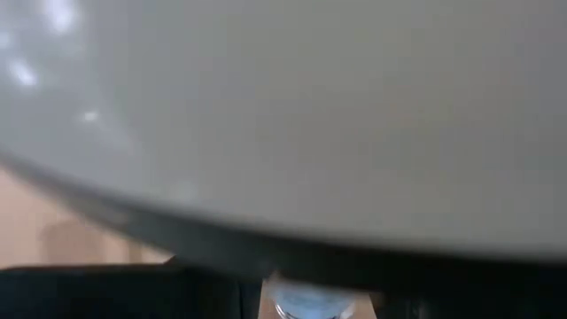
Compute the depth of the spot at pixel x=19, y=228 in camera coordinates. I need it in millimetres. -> I'd say 196mm.
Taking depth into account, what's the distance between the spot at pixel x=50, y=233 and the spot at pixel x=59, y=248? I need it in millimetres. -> I'd say 14mm.
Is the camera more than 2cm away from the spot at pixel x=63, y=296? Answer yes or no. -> yes
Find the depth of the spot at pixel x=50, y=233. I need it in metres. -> 0.192m from the camera.
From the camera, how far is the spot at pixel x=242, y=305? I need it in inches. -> The spot at pixel x=242, y=305 sits about 2.5in away.
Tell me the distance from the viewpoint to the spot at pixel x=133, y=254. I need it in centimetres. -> About 17.9cm from the camera.
